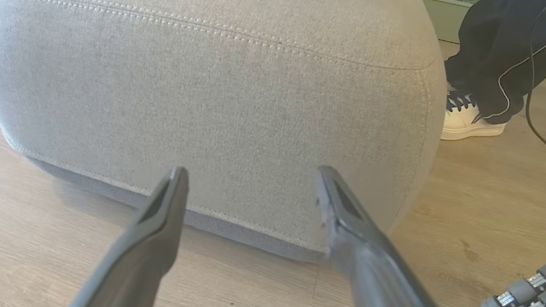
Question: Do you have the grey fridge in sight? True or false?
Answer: False.

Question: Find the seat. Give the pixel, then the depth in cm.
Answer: (210, 73), 30.0 cm

